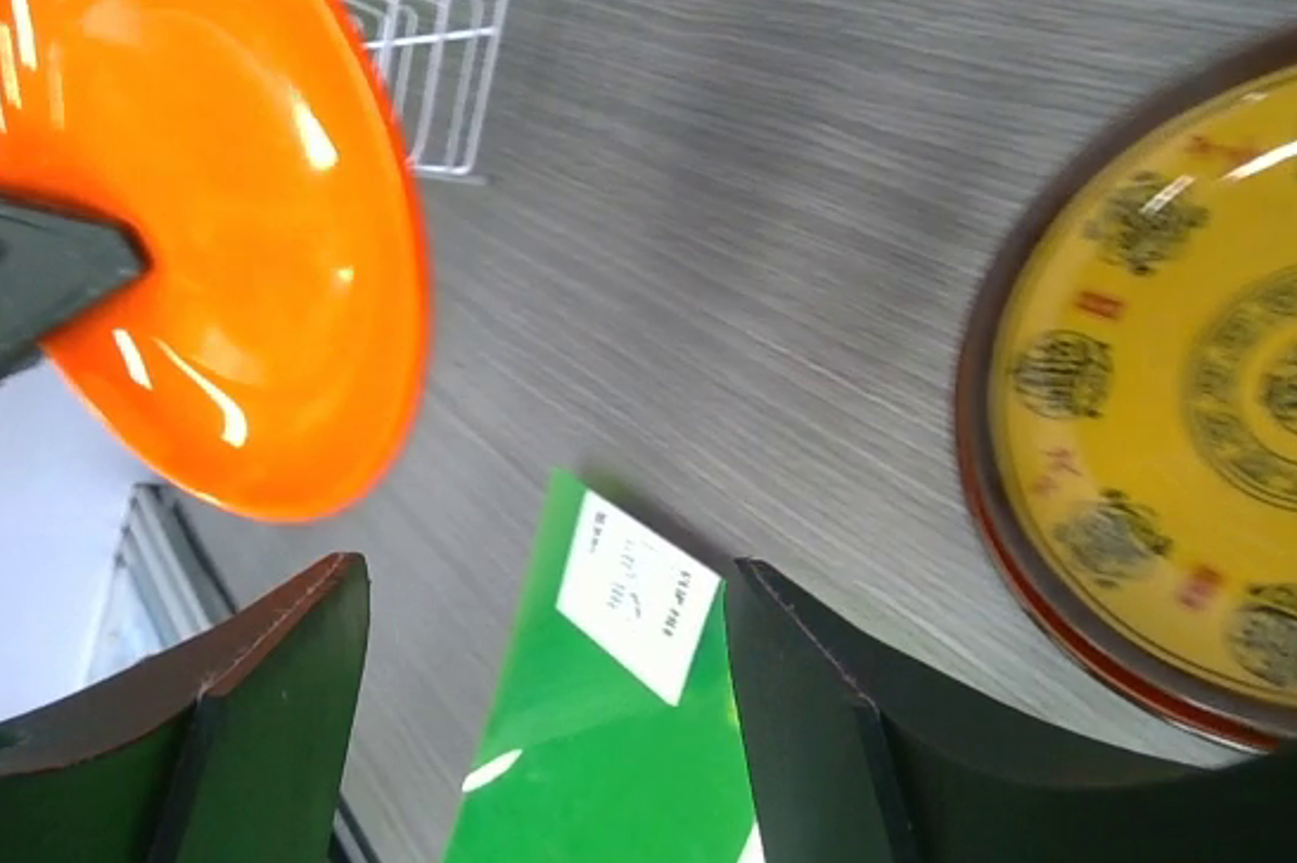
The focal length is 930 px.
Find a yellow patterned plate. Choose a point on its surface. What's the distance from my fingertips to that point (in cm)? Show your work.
Where the fingertips would meet: pixel (543, 571), depth ≈ 14.9 cm
Yellow patterned plate: pixel (1139, 352), depth ≈ 22.2 cm
Forward = object depth - fingertip depth = 22.2 - 14.9 = 7.3 cm
Right of the fingertips ≈ 14.3 cm
Down from the fingertips ≈ -4.4 cm
Straight-line distance = √(forward² + right² + down²) = √(7.3² + 14.3² + (-4.4)²) = 16.6 cm
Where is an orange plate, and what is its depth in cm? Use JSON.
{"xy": [155, 67], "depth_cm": 19.7}
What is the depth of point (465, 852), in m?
0.42
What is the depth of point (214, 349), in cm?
23.0
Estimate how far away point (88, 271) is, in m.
0.23
